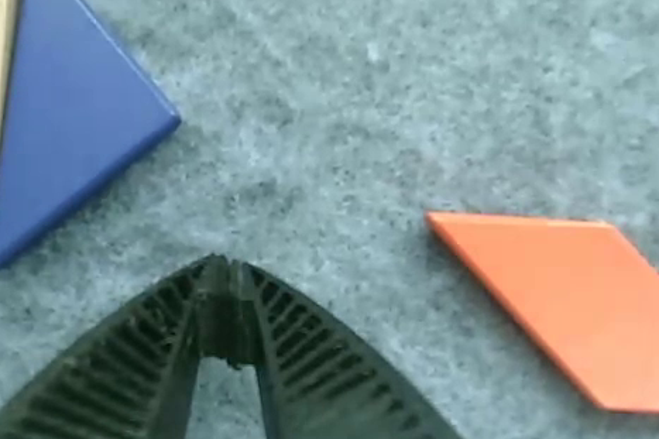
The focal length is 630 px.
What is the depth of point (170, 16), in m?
0.139
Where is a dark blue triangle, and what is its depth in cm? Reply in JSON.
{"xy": [64, 117], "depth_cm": 12.6}
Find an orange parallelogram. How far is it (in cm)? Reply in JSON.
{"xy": [586, 302], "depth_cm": 12.4}
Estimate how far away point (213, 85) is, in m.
0.137
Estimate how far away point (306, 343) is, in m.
0.100
